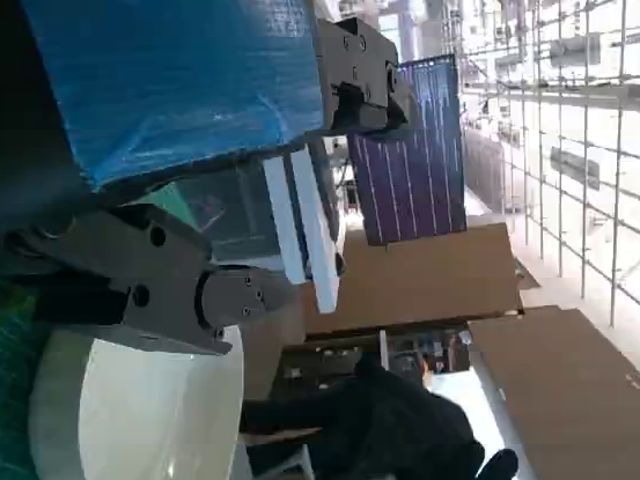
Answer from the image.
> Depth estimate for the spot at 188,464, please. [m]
approximately 0.409m
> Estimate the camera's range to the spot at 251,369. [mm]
approximately 2572mm
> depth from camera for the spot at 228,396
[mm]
approximately 458mm
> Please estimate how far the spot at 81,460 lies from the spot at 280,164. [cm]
approximately 119.6cm
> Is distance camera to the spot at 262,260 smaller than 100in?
yes
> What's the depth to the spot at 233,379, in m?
approximately 0.467m
